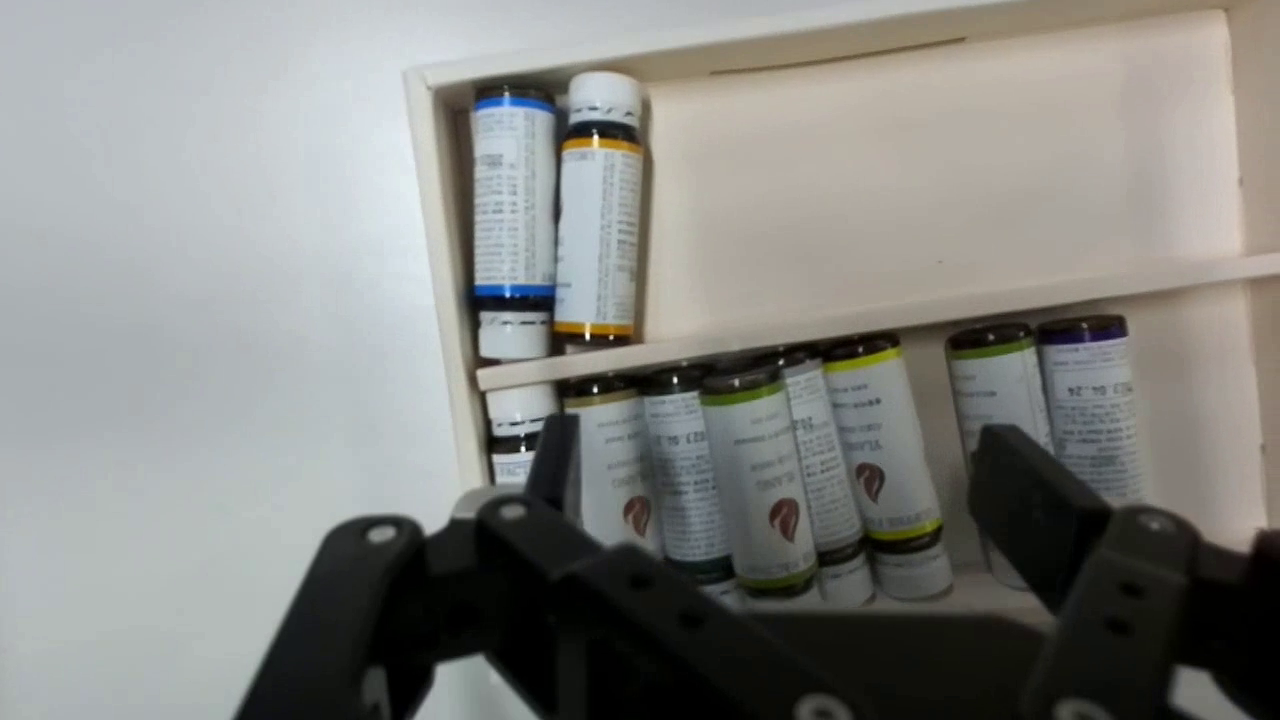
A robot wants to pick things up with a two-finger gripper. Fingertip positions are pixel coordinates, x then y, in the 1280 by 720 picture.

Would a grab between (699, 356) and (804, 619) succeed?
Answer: Yes

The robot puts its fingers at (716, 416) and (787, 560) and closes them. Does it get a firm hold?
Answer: No

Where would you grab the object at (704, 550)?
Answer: [[663, 504], [837, 470]]

